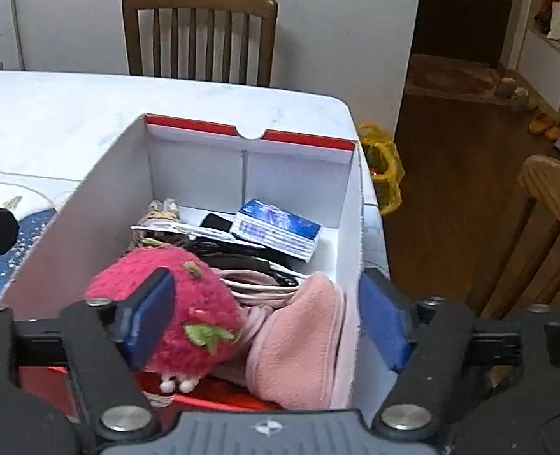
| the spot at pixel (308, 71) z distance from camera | 142 centimeters. |
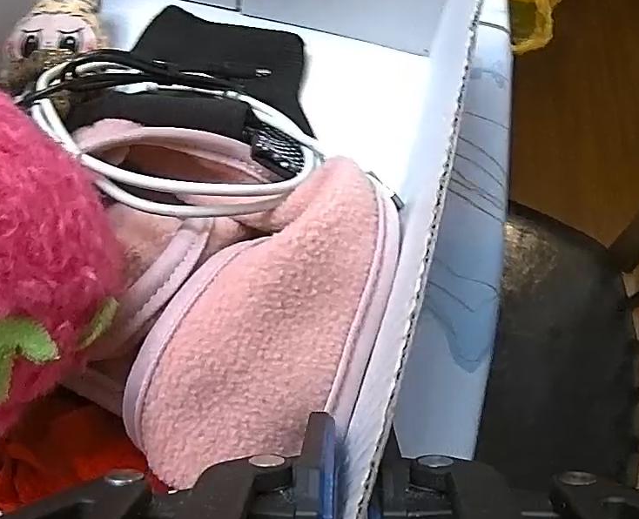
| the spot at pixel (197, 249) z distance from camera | 18 centimeters. |
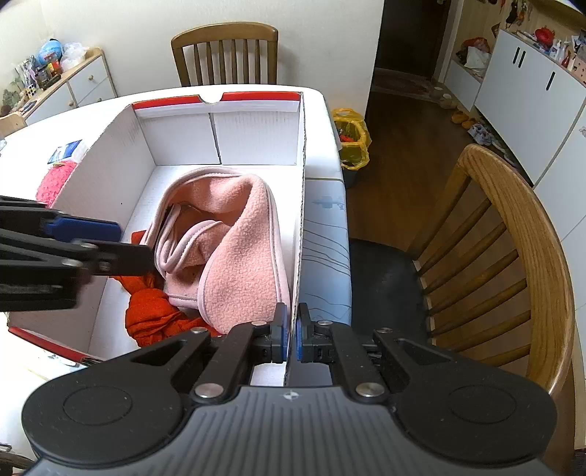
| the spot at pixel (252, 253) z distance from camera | 17 centimeters. |
